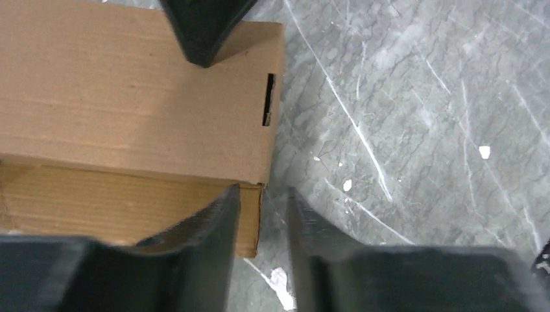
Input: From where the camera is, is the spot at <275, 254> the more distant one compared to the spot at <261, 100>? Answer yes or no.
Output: yes
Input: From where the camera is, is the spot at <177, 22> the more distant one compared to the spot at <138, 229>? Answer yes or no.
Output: no
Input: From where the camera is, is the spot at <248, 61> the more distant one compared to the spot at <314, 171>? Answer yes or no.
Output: no
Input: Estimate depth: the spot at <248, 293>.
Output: 0.186m or so.
